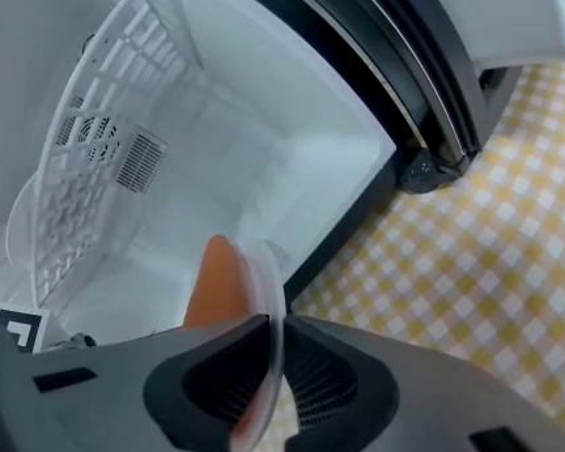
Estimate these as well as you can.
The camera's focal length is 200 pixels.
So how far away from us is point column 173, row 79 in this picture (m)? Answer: 0.215 metres.
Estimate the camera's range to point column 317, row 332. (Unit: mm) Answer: Close to 82 millimetres.
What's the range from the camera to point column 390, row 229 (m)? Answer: Roughly 0.161 metres.
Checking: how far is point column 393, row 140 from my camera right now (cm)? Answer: I'd estimate 12.6 centimetres.
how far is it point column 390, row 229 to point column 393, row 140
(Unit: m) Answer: ~0.075 metres
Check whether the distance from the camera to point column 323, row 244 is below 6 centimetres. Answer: No.
